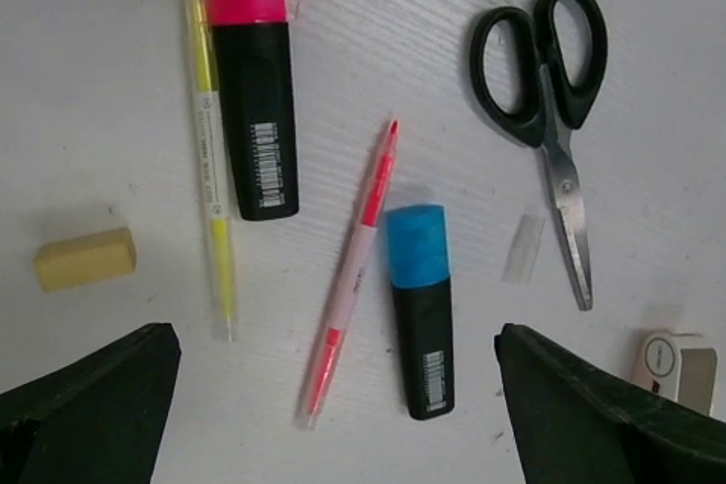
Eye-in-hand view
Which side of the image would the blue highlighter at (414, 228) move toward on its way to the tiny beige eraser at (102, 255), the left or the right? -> left
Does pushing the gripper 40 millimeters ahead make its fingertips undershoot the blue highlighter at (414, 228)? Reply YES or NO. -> YES
